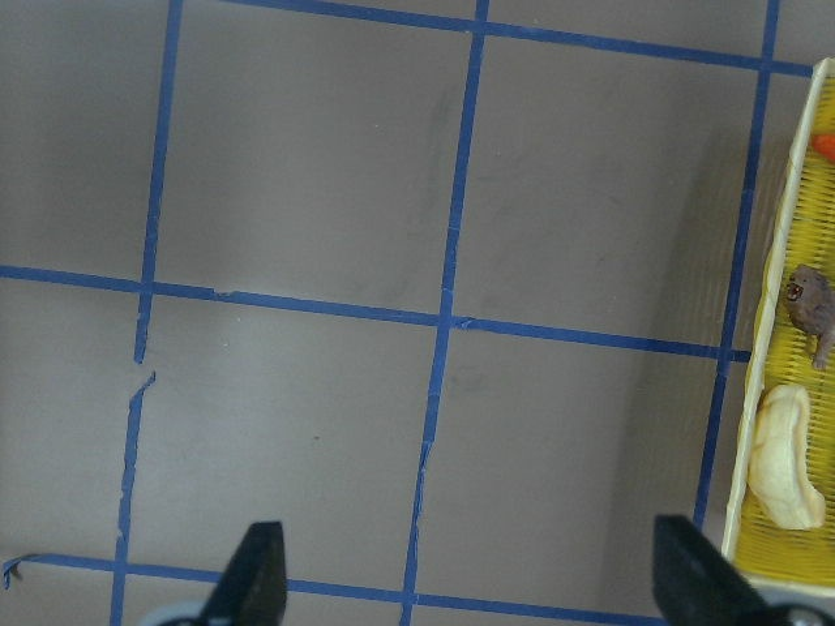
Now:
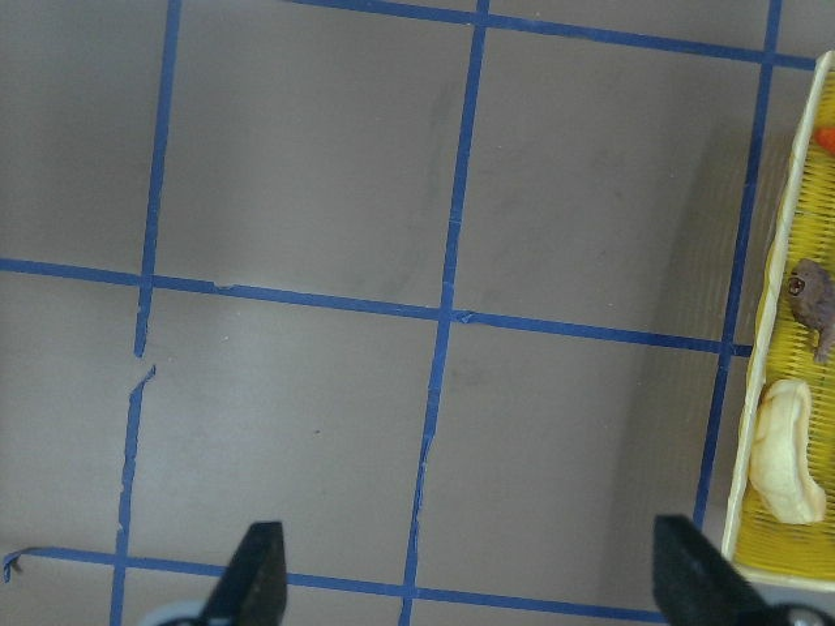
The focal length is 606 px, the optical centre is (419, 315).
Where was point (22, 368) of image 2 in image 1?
[22, 375]
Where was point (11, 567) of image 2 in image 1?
[10, 574]
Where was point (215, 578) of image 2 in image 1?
[215, 582]
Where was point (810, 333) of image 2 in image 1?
[808, 338]
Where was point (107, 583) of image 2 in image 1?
[107, 589]
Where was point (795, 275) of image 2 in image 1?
[793, 281]
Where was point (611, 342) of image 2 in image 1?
[610, 348]
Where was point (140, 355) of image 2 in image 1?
[140, 362]
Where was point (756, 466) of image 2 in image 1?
[755, 472]
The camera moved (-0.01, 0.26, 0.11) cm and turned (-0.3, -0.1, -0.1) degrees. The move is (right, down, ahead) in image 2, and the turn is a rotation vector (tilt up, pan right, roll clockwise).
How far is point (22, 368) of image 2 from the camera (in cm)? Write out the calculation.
Same point in image 1: (22, 375)
Lens distortion: small
Corrected for the turn = (22, 375) rotated by (0.3, 0.1, 0.1) degrees = (24, 371)
Shift in y = 371 - 368 = 3 px, too small to triangulate
Depth ~ 49.4 cm
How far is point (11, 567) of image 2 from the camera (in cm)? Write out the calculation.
Same point in image 1: (10, 574)
Lens distortion: small
Corrected for the turn = (10, 574) rotated by (0.3, 0.1, 0.1) degrees = (12, 569)
Shift in y = 569 - 567 = 2 px, too small to triangulate
Depth ~ 50.2 cm
